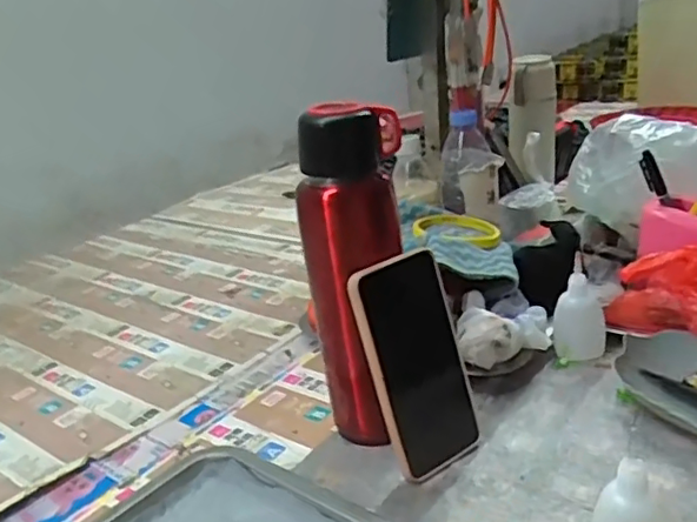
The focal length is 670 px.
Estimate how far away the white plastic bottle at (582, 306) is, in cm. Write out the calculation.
Edges: (578, 251), (582, 361)
Real size ~ 10.2 cm
Size in the image = sqrt((582 - 578)**2 + (361 - 251)**2) = 110 px
Depth = focal length * real size / size in the image = 670 * 10.2 / 110 = 62.1 cm
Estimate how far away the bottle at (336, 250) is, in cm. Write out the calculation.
Edges: (349, 102), (355, 444)
Real size ~ 27.0 cm
Size in the image = sqrt((355 - 349)**2 + (444 - 102)**2) = 342 px
Depth = focal length * real size / size in the image = 670 * 27.0 / 342 = 52.9 cm
